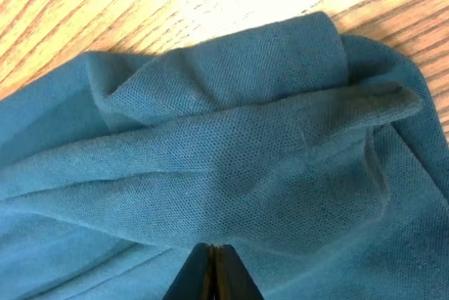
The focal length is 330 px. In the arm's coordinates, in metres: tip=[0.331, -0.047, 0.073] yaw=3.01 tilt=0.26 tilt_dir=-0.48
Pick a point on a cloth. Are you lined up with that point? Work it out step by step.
Cloth: pixel (253, 141)
Going straight down, the gripper lands at: (237, 196)
Error right in the picture ≈ 0.005 m
Error up in the picture ≈ 0.022 m
Picture right, in the arm's axes = (cos(yaw), sin(yaw)) = (cos(3.01), sin(3.01)) = (-0.991, 0.131)
Picture up, in the arm's axes = (-sin(yaw), cos(yaw)) = (-0.131, -0.991)
Move = error right × picture right + error up × picture up = 0.005 × (-0.991, 0.131) + 0.022 × (-0.131, -0.991) = (-0.008, -0.021) m
New position = tip + move = (0.331, -0.047) + (-0.008, -0.021) = (0.323, -0.068) m
Distance to move = √((-0.008)² + (-0.021)²) = 0.022 m
Lined up (within 0.02 m)? 0.022 ≥ 0.02, so no
